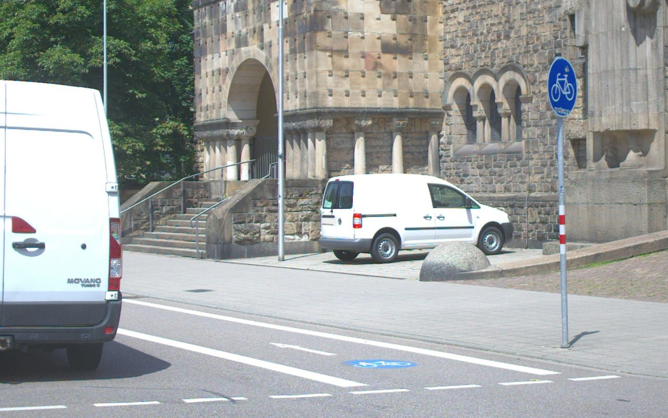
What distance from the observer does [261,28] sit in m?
36.0

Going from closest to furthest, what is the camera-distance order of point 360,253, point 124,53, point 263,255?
point 360,253 < point 263,255 < point 124,53

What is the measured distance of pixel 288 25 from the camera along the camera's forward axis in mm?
34790

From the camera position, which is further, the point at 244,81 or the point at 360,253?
the point at 244,81

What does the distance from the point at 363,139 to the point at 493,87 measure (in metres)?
3.39

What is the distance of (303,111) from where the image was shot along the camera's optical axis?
3416cm

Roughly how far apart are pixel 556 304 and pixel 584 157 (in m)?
11.7

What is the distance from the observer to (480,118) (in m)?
34.6

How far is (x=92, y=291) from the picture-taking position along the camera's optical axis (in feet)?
36.5

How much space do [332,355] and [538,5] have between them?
18912 mm

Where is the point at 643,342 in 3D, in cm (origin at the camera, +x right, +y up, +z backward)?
(332, -142, -1485)

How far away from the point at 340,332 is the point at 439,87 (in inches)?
710

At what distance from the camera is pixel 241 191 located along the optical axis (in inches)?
1482

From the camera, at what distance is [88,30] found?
45.8 m

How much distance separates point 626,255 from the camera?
24.1 metres

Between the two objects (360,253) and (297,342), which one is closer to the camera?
(297,342)

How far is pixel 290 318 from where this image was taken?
61.4 ft

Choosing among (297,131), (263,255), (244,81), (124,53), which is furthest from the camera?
(124,53)

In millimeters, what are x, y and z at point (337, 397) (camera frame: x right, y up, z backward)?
(25, -1496, -11098)

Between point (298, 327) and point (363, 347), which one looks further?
point (298, 327)

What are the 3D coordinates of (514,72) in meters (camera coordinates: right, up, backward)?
(4.22, 3.16, -32.37)

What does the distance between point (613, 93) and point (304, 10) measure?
8.73m

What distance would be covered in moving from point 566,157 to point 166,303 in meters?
12.3
